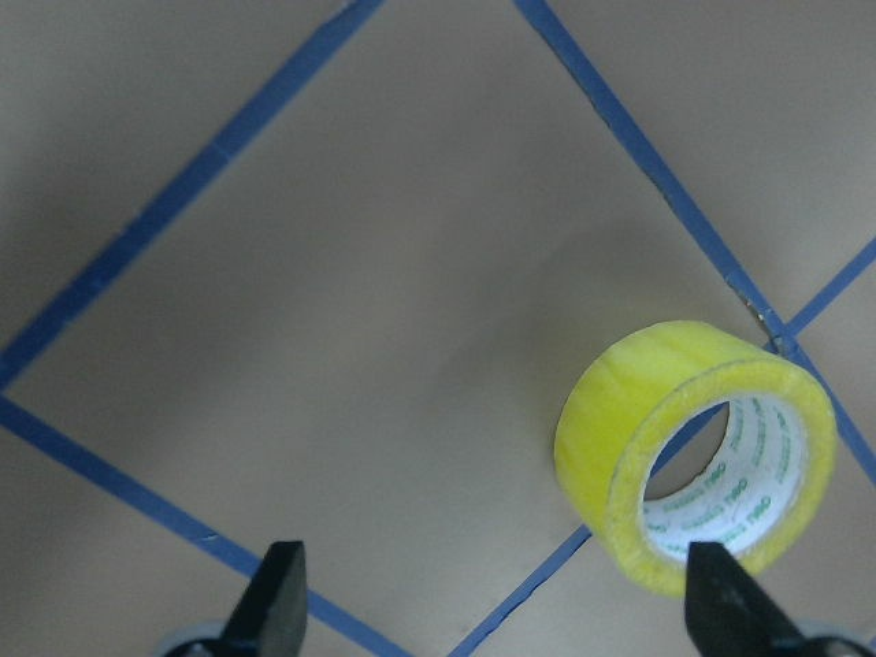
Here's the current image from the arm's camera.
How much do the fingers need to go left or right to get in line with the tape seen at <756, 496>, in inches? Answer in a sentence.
Laterally, the tape seen at <756, 496> lies away from the gripper tips by 5 in to the right.
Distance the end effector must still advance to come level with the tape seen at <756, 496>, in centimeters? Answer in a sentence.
Along where the gripper points, the separation between its tips and the tape seen at <756, 496> is 13 cm.
